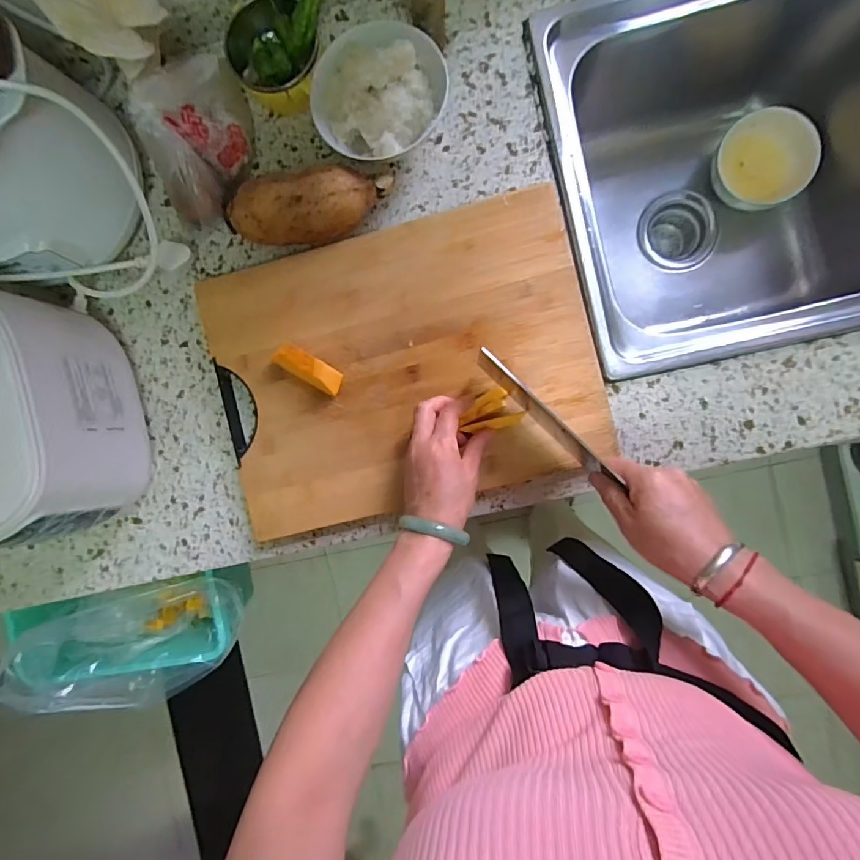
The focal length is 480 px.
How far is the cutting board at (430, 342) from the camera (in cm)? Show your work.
Endpoints: (214, 363), (576, 272)
True span ≈ 39.4 cm
Span in the image = √((576 - 214)² + (363 - 272)²) = 373 px
Distance = focal length × true span / span in the image = 480 × 39.4 / 373 = 50.7 cm
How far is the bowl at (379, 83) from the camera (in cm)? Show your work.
Endpoints: (379, 20), (379, 162)
True span ≈ 14.6 cm
Span in the image = 162 - 20 = 142 px
Distance = focal length × true span / span in the image = 480 × 14.6 / 142 = 49.4 cm
